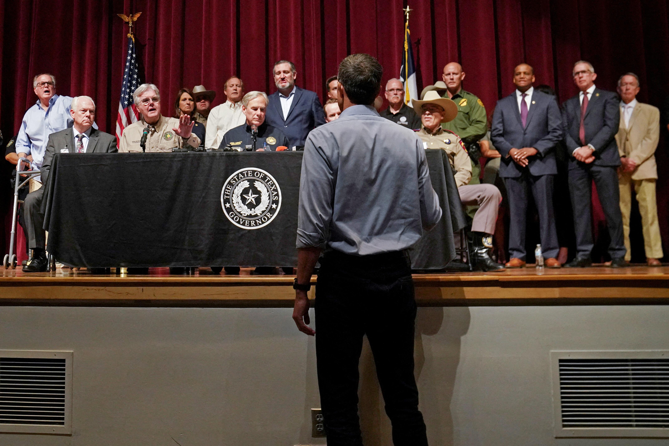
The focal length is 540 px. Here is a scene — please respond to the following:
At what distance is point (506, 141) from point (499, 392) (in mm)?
2595

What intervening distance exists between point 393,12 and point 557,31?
1750 millimetres

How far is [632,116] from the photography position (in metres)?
4.92

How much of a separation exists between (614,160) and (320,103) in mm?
2604

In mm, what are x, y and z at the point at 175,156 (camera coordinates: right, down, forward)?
(-862, -362, 2953)

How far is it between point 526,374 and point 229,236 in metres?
1.61

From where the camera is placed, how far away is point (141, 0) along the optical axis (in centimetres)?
622

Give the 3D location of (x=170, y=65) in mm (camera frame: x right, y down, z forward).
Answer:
(-1816, -1747, 6031)

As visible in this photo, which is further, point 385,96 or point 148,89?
point 385,96

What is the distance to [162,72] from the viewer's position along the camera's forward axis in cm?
608

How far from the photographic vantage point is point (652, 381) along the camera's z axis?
8.05 ft

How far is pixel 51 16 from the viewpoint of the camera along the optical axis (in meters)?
6.25

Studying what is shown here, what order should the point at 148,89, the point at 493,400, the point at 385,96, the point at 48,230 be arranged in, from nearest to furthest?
the point at 493,400 < the point at 48,230 < the point at 148,89 < the point at 385,96

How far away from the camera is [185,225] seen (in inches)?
115

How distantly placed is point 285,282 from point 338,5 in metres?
4.29

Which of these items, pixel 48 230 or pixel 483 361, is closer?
pixel 483 361

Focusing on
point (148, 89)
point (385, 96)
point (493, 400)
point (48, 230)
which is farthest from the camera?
point (385, 96)

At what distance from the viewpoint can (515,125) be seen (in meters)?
4.52

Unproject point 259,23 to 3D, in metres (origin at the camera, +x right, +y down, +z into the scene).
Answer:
(-0.83, -2.20, 6.00)

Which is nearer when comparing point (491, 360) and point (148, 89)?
point (491, 360)

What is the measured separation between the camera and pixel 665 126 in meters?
5.21

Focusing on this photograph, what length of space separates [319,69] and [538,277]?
13.3 ft

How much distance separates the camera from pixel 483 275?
8.48ft
